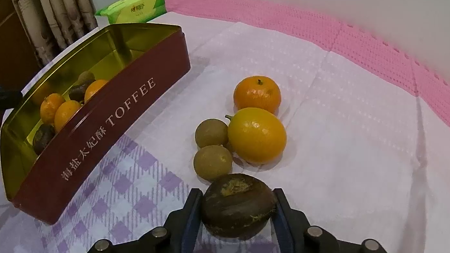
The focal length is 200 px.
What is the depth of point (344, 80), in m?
0.195
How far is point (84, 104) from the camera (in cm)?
11.4
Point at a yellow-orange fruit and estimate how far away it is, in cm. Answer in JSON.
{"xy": [257, 135], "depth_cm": 12.0}
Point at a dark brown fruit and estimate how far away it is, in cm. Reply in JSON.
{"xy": [237, 208], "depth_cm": 9.2}
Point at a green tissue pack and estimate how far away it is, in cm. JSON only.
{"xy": [137, 7], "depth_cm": 28.7}
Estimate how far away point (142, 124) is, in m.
0.166
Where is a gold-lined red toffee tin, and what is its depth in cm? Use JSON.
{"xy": [108, 130], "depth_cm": 14.4}
